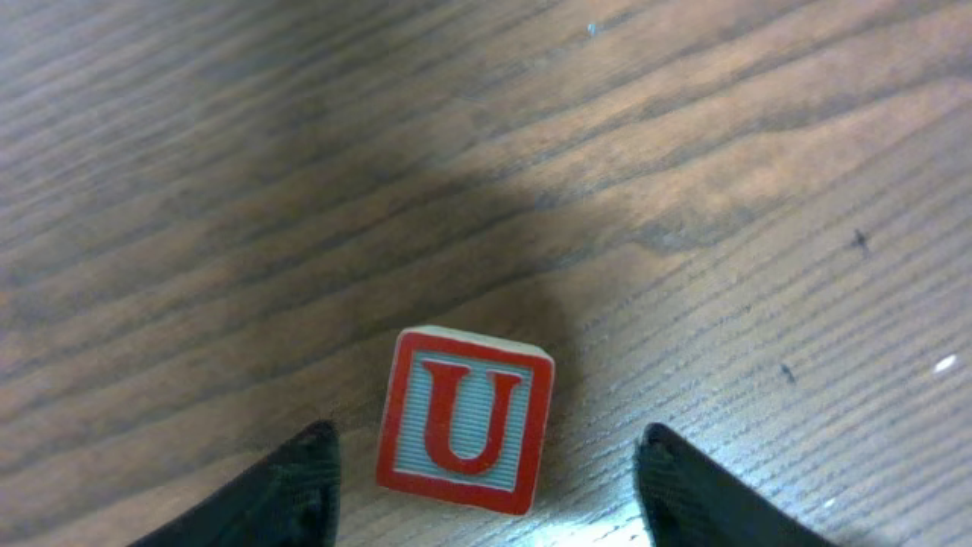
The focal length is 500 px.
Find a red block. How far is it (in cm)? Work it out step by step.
Pixel: (471, 382)
Edges: (386, 402), (543, 434)
Size in the image = √((543 - 386)² + (434 - 402)²) = 160 px
Physical size ≈ 3.0 cm
Depth = focal length × physical size / size in the image = 500 × 3.0 / 160 = 9.4 cm
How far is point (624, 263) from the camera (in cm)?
12.5
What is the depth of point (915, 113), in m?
0.13
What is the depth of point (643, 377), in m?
0.12
